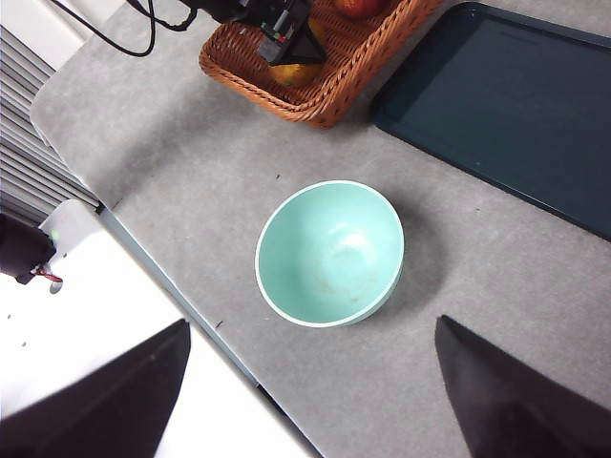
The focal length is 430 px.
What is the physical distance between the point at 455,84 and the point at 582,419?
38.6cm

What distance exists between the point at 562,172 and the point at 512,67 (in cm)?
11.7

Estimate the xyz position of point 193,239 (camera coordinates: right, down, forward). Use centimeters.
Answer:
(-12.5, 1.3, 45.0)

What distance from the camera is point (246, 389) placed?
1.190 ft

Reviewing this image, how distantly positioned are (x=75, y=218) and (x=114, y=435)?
0.510m

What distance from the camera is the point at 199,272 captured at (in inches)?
16.95

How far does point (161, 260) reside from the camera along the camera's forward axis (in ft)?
1.488

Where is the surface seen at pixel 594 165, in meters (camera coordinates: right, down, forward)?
(0.216, -0.048, 0.332)

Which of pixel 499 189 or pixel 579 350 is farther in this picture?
pixel 499 189

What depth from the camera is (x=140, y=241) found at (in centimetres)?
47.6

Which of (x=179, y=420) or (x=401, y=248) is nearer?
(x=401, y=248)

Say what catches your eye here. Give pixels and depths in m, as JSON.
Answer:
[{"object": "bowl", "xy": [329, 252], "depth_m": 0.381}, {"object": "basket", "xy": [336, 93], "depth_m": 0.382}, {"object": "tray", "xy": [516, 106], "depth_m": 0.376}]

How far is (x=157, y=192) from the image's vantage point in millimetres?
498

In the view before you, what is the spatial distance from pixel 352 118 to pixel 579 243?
0.233 m

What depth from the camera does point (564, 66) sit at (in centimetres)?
37.4

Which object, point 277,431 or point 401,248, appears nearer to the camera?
point 401,248

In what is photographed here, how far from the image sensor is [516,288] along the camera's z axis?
320mm

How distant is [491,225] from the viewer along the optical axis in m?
0.345
